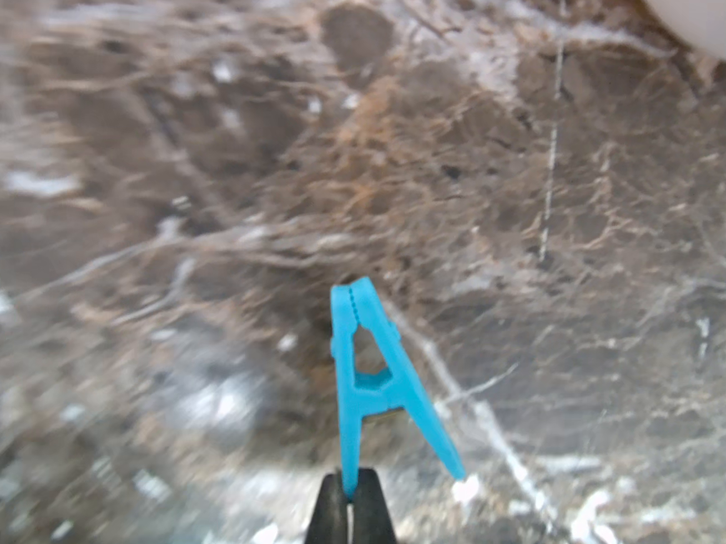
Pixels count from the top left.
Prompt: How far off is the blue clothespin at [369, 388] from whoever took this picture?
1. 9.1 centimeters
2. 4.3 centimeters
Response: 1

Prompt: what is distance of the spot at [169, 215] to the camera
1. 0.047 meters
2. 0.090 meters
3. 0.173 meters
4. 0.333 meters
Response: 2

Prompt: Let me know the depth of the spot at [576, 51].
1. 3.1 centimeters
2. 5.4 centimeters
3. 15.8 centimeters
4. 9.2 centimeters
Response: 4

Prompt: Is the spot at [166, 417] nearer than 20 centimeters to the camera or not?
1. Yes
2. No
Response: 1

